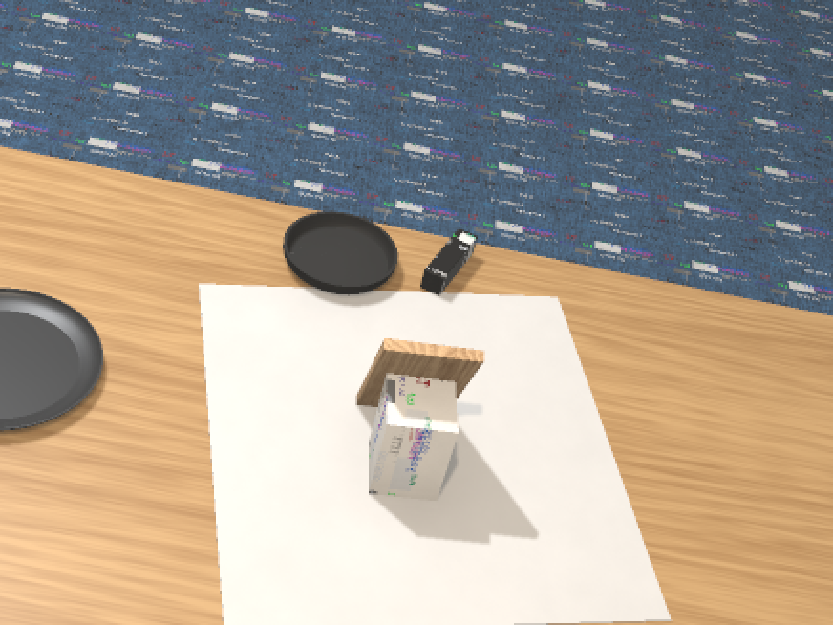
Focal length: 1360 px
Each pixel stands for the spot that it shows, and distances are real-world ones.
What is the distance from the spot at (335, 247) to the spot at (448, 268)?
around 0.10 m
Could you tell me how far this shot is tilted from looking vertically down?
around 49°
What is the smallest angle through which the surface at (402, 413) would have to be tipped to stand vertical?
around 90°
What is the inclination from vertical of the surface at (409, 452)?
around 0°
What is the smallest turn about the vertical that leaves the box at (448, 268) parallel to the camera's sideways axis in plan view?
around 64°
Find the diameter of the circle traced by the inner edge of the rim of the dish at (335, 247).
around 0.09 m
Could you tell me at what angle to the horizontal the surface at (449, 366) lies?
around 65°
